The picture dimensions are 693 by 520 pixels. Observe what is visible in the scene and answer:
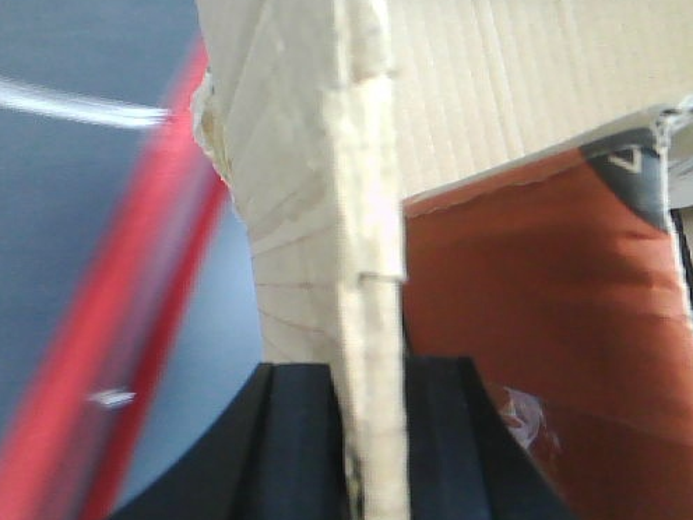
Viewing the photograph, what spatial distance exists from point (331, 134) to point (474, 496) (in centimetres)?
4.5

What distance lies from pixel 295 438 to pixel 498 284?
0.10m

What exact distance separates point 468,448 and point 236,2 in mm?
94

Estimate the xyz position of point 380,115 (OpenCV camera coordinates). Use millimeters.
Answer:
(4, -18, 85)

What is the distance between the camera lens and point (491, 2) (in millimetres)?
293

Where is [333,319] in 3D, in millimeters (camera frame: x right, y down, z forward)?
(-2, 8, 94)

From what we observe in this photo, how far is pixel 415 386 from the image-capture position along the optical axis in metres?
0.10

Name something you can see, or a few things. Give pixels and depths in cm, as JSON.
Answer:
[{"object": "tan cardboard box", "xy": [551, 42], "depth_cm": 30.2}]

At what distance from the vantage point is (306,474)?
0.277 feet

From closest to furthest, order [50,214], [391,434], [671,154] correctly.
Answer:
[391,434]
[671,154]
[50,214]

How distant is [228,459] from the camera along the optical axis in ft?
0.28

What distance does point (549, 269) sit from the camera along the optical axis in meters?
0.15

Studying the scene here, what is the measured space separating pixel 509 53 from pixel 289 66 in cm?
21.7

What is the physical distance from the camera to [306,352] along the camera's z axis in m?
0.12

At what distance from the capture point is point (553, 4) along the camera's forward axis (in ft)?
0.99

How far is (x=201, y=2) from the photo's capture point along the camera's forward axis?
0.18 m

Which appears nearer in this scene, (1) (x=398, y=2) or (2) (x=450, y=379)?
(2) (x=450, y=379)

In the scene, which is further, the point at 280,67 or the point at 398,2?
the point at 398,2
